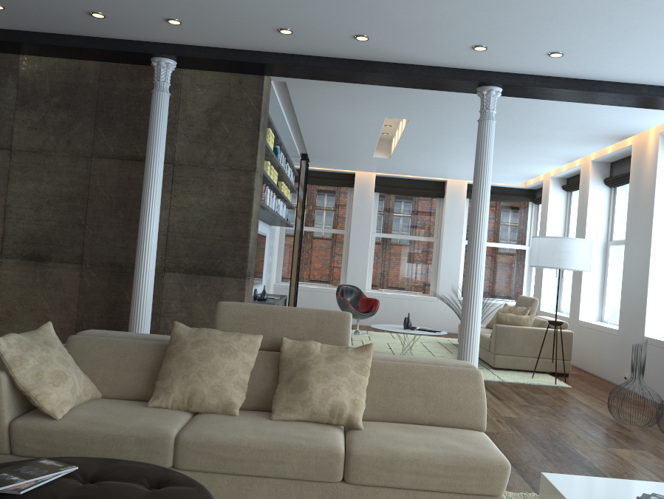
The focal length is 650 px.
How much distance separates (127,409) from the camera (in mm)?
3340

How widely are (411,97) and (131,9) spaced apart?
9.78 ft

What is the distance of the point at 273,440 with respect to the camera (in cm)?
306

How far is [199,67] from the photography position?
604 centimetres

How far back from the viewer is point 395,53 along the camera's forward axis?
17.9 ft

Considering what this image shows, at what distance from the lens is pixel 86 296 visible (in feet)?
20.1

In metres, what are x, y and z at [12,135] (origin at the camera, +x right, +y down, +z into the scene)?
(-2.98, -1.06, 6.16)

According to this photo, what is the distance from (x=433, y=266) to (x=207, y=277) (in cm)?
777

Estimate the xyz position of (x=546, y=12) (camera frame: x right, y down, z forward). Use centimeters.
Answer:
(143, -157, 433)

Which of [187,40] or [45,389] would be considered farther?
[187,40]

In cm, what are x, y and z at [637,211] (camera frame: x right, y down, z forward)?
(369, -46, 785)

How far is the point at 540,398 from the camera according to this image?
264 inches

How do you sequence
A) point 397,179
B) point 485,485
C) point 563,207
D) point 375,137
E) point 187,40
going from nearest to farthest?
point 485,485
point 187,40
point 375,137
point 563,207
point 397,179

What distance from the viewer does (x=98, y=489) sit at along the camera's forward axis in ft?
7.64

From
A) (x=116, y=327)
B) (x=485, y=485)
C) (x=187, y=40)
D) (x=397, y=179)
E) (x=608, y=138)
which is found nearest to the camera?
(x=485, y=485)

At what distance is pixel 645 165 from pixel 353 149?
4.29 meters

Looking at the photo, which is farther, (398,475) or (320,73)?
(320,73)

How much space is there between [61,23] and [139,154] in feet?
4.22

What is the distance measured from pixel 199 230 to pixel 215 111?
1.12 m

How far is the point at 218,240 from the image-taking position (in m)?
6.12

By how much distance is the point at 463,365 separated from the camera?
12.5 ft

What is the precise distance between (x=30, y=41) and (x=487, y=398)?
211 inches

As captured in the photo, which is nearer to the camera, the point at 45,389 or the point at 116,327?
the point at 45,389
